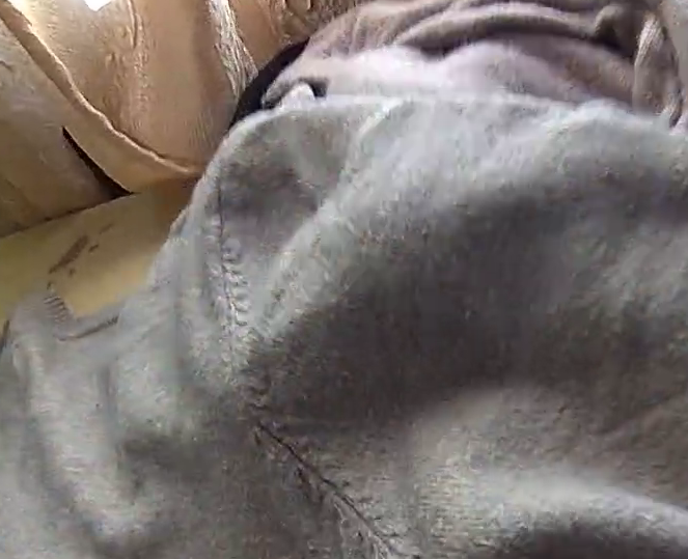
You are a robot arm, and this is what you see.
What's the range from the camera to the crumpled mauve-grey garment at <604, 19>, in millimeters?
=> ~195 mm
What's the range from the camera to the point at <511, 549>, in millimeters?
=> ~107 mm
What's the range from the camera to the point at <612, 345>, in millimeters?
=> ~119 mm
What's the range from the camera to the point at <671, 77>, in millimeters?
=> ~171 mm
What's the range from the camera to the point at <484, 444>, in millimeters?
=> ~126 mm
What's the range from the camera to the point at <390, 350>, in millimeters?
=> ~147 mm
